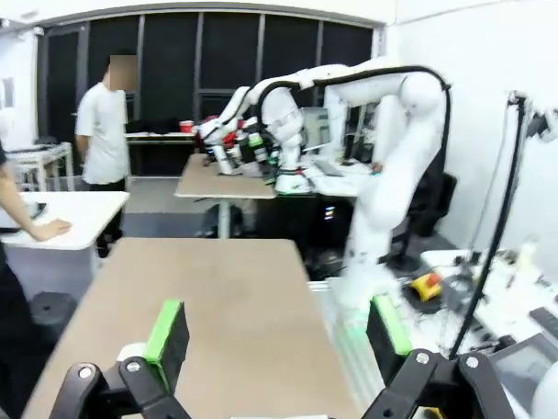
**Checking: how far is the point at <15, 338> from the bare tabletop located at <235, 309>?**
0.88 m.

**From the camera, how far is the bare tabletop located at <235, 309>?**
0.76 m.

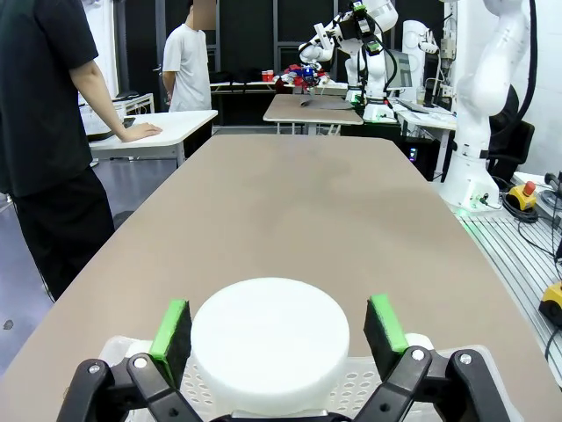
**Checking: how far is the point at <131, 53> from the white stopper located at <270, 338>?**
6.01 m.

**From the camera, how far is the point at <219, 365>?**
0.09 m.

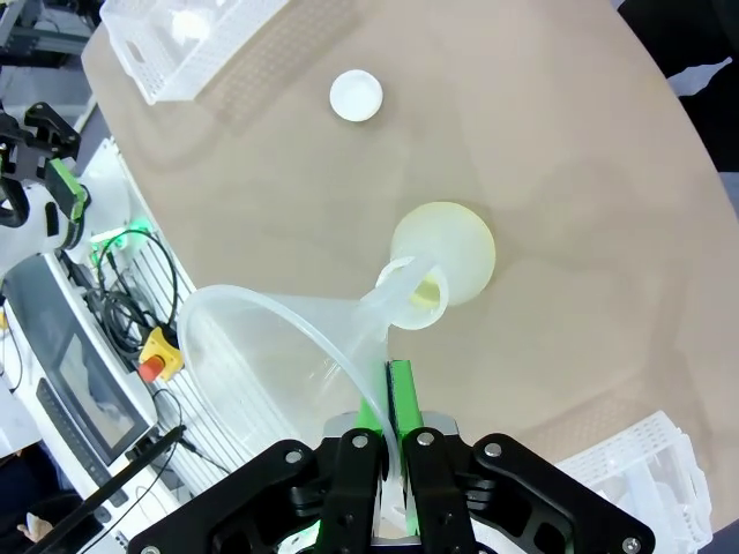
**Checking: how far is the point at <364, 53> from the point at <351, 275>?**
0.24 m.

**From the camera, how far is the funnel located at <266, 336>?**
0.16 m.

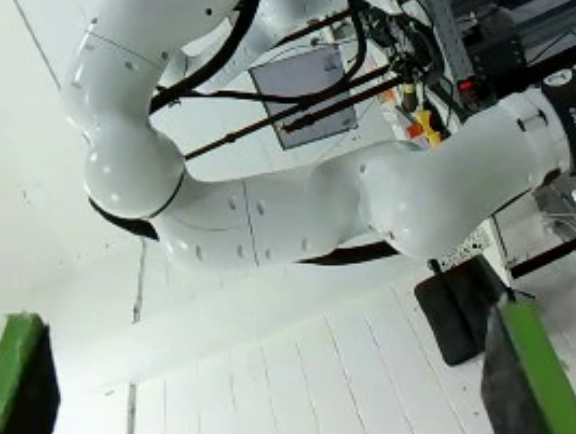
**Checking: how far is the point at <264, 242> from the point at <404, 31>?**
1.31 m.

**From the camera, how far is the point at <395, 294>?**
3.82 m.

